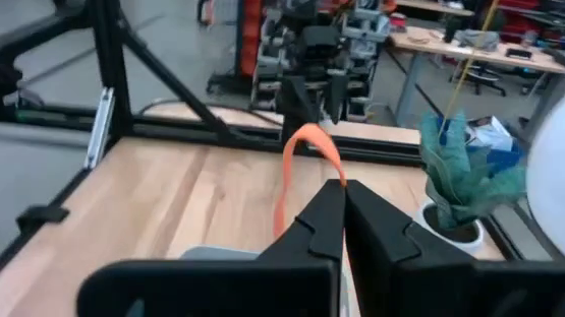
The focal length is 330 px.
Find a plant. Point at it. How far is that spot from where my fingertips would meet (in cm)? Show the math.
Where the fingertips would meet: at (340, 191), depth ~ 10.9 cm
Plant: at (466, 190), depth ~ 42.5 cm
Forward = object depth - fingertip depth = 42.5 - 10.9 = 31.6 cm
Right of the fingertips ~ 19.5 cm
Down from the fingertips ~ 5.3 cm
Distance = sqrt(forward**2 + right**2 + down**2) = sqrt(31.6**2 + 19.5**2 + 5.3**2) = 37.5 cm
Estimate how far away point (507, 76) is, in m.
4.301
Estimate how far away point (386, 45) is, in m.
2.242
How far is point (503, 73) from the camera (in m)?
4.265
